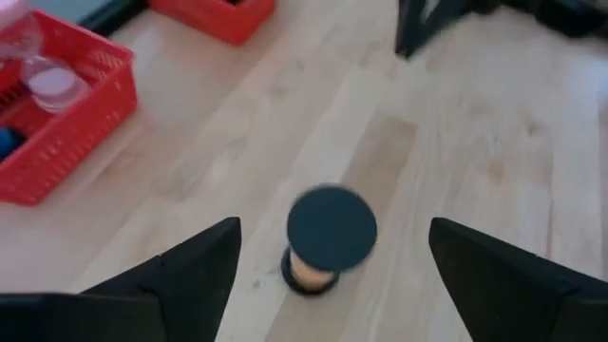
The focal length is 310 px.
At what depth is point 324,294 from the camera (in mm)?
232

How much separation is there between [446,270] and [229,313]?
17.2 cm

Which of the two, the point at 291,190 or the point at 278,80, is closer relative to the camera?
the point at 291,190

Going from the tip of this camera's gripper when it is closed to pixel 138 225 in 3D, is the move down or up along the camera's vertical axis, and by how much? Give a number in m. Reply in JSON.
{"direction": "down", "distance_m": 0.022}

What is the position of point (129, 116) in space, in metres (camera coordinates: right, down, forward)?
(-0.168, -0.055, 0.291)

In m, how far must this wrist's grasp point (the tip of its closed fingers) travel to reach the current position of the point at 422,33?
0.11

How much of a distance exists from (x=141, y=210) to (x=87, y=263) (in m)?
0.05

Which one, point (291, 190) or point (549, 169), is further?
point (549, 169)

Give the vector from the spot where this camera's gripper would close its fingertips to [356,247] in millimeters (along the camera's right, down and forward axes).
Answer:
(14, 16, 39)

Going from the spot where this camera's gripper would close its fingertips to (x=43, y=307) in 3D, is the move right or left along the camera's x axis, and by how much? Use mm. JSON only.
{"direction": "left", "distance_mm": 42}

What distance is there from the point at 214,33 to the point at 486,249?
357 millimetres

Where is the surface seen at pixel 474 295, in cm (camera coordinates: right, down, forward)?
(4.6, 3.3, 8.3)

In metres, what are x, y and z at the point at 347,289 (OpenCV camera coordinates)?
(0.031, 0.088, 0.235)

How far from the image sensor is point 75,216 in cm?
24.1

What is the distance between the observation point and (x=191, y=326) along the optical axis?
0.07 metres

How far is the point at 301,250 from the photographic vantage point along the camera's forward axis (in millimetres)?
147

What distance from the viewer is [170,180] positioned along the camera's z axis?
26.4 cm

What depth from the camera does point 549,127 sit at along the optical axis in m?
0.34

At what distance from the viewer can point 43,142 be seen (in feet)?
0.71

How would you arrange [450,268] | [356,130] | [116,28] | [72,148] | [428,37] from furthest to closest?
[116,28], [356,130], [72,148], [428,37], [450,268]

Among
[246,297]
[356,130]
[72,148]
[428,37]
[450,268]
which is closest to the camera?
[450,268]

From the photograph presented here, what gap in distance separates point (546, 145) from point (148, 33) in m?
0.46

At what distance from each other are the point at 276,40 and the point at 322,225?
0.928 feet

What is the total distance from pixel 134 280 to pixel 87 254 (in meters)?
0.21

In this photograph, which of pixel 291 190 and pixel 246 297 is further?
pixel 291 190

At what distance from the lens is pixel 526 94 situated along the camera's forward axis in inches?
14.20

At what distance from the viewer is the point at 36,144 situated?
0.21 m
